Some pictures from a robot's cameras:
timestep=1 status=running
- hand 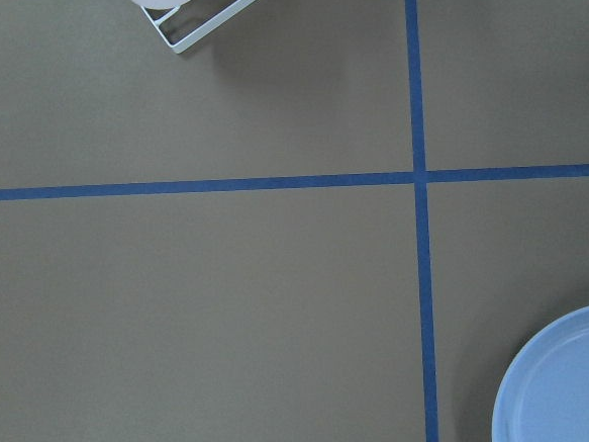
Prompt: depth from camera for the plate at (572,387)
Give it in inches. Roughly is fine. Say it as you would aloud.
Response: Fourteen inches.

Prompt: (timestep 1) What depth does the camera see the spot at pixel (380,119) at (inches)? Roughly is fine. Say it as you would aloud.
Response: Fifteen inches.

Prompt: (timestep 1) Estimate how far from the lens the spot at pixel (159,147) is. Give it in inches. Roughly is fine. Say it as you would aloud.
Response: Sixteen inches.

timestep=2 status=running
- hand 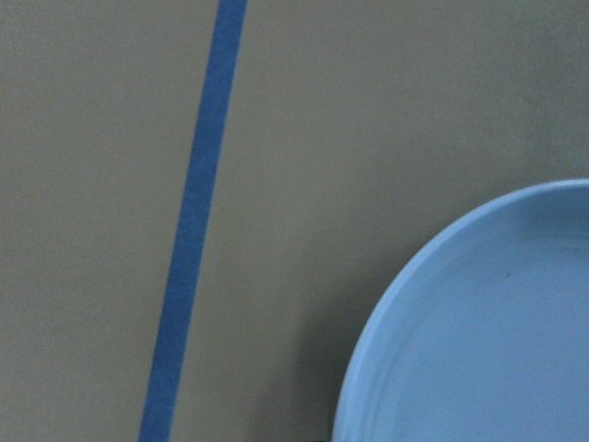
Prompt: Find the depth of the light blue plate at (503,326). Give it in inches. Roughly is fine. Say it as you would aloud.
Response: Seven inches.

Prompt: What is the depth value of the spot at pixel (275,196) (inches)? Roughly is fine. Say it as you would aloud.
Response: Seven inches.

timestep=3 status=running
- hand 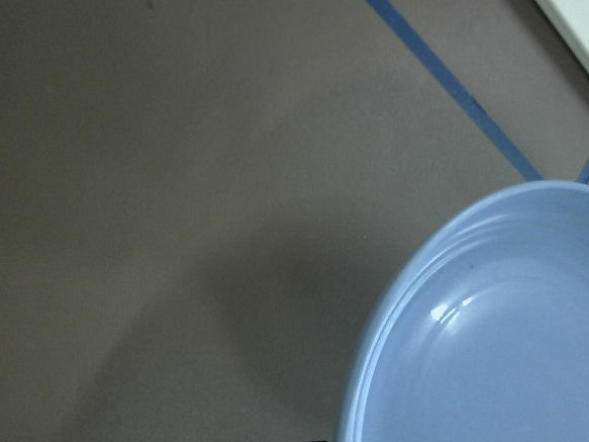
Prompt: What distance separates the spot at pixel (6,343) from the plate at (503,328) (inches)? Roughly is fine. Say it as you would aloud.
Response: Eight inches.

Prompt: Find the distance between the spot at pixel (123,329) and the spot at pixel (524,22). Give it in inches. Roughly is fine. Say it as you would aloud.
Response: Eleven inches.

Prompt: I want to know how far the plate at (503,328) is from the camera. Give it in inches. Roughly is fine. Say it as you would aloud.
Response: Seven inches.

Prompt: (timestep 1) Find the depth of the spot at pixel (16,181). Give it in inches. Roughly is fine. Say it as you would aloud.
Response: Seventeen inches.

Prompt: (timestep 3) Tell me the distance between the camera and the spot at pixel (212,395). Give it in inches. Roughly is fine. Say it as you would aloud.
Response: Eight inches.

